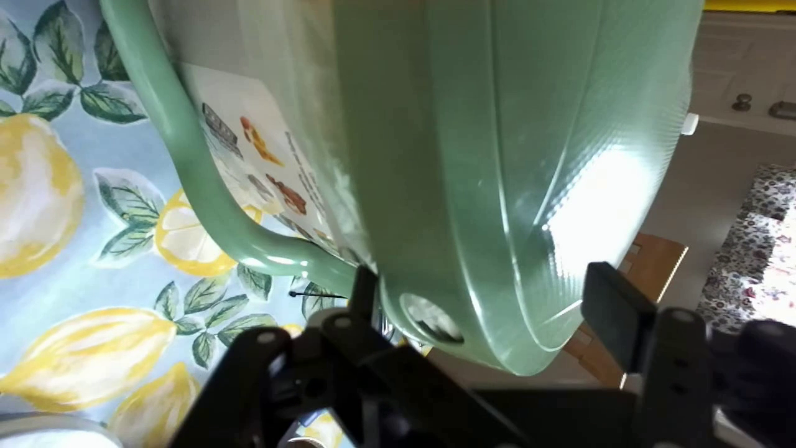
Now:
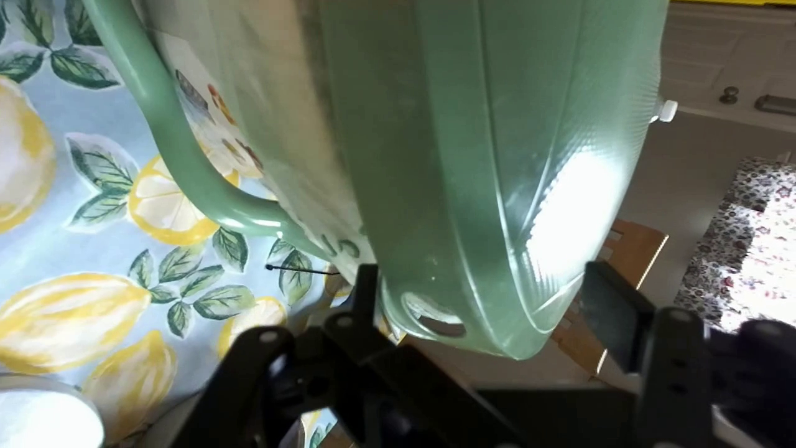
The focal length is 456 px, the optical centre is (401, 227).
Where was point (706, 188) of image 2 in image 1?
[723, 197]
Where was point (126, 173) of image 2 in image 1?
[153, 206]
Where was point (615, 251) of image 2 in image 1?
[634, 264]
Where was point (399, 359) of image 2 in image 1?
on the gripper
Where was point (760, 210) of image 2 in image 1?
[779, 219]
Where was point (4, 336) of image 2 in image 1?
[32, 375]
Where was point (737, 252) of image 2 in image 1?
[758, 262]
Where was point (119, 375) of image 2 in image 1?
[144, 410]
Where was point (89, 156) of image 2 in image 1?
[116, 191]
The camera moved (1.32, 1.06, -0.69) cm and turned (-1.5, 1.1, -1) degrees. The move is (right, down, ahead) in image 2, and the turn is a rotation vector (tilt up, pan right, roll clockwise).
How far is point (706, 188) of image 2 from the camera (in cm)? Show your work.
In image 1: (723, 197)
Lens distortion: small
Without the rotation = (723, 197) rotated by (1.5, -1.1, 1) degrees = (711, 191)
Shift in x = 711 - 706 = 5 px, too small to triangulate
Depth ≈ 181.8 cm
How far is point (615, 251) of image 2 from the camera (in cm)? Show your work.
In image 1: (634, 264)
Lens distortion: small
Without the rotation = (634, 264) rotated by (1.5, -1.1, 1) degrees = (622, 256)
Shift in x = 622 - 615 = 7 px, too small to triangulate
Depth ≈ 115.3 cm
